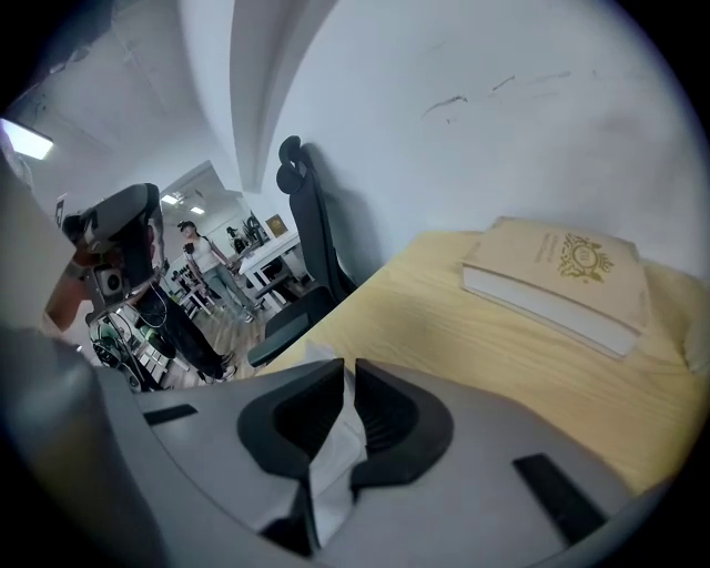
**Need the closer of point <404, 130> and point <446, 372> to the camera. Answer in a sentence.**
The closer one is point <446, 372>.

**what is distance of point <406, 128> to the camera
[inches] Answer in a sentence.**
I'd estimate 10.5 inches.

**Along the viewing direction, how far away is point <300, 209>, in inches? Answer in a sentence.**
It's 27.5 inches away.

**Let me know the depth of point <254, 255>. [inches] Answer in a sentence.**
That's 57.8 inches.

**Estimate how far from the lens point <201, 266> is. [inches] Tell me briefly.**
Maybe 72.7 inches.

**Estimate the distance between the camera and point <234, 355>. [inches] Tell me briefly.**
Looks like 66.1 inches.

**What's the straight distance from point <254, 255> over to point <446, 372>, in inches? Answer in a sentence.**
That's roughly 67.5 inches.

